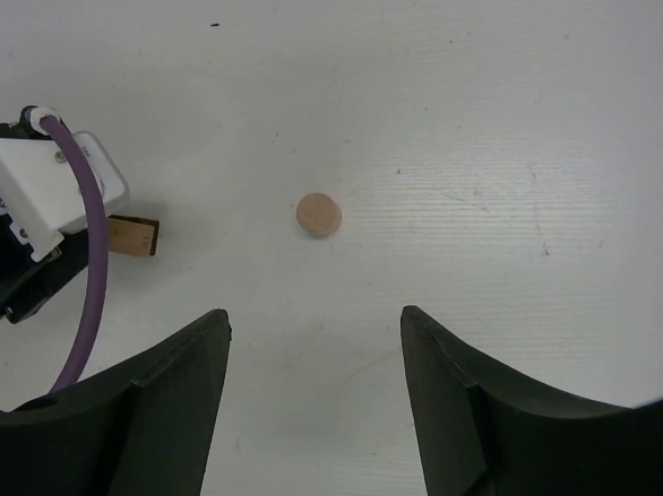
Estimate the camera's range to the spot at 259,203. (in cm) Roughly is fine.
Close to 36 cm.
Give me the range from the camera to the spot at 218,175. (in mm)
I'd estimate 368 mm.
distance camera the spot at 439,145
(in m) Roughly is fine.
It's about 0.34 m away.
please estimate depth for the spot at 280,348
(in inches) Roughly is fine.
It's roughly 14 in from the lens.
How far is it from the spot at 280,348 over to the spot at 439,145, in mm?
200 mm or so.
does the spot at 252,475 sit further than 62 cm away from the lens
nope
